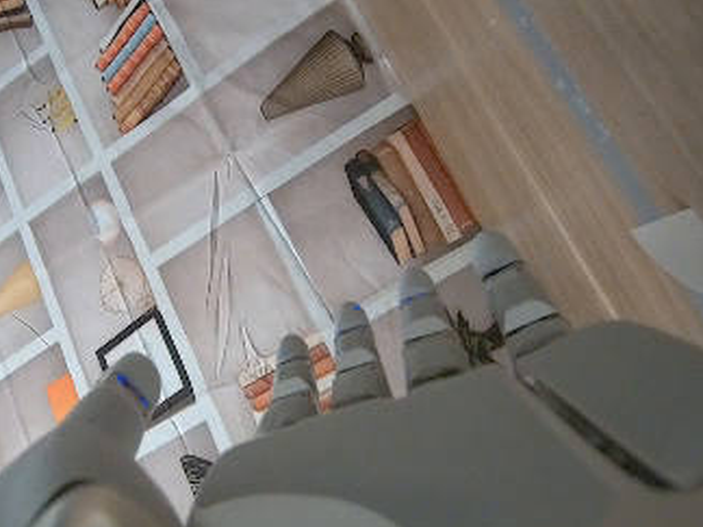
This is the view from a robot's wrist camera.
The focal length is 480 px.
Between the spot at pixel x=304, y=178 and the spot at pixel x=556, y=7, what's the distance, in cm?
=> About 33.0 centimetres.
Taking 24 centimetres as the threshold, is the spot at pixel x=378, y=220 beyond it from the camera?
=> Yes.
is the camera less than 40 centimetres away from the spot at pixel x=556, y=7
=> Yes.
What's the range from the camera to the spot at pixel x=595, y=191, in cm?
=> About 31.2 centimetres.
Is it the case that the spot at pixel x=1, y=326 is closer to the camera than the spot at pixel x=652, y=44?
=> No.
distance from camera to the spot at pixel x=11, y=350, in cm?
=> About 55.0 centimetres.
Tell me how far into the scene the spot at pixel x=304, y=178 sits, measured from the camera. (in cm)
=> About 55.4 centimetres.
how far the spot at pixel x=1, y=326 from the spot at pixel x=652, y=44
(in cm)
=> About 68.5 centimetres.
